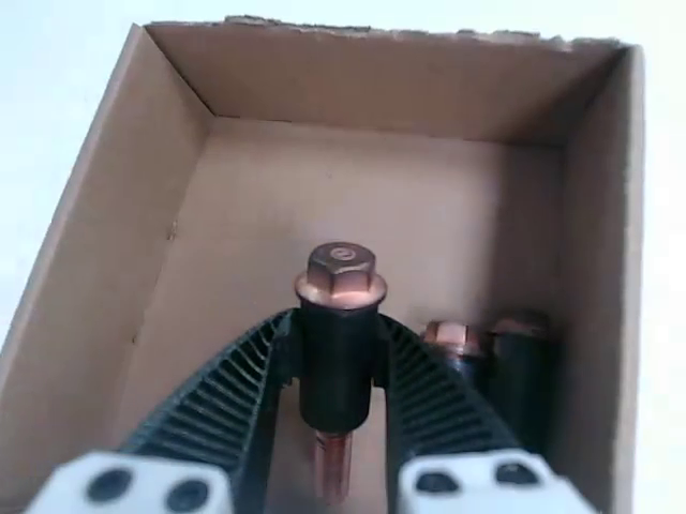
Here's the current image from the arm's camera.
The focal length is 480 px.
1. how far away is the black sleeve at 334,375 from the camera in this shot
In centimeters, please. A rough figure will do.
12 cm
2. Let me know the depth of the copper bolt at 341,273. In centimeters, please. A rough figure will do.
12 cm
3. Give me the depth of pixel 199,169. In centimeters, please. A rough figure will do.
20 cm
4. Which is farther out, pixel 280,306 or pixel 456,62?
Pixel 280,306
5. If you measured from the camera, how much farther would pixel 660,59 be than pixel 595,122 in centimeters? A rough figure will do.
3 cm
6. Figure out whether pixel 70,261 or pixel 203,73 is nearer the camera.
Pixel 70,261
7. Measure how far the black sleeve at 334,375 and the copper bolt at 341,273 are from each other. In centimeters, please. A rough figure will do.
3 cm
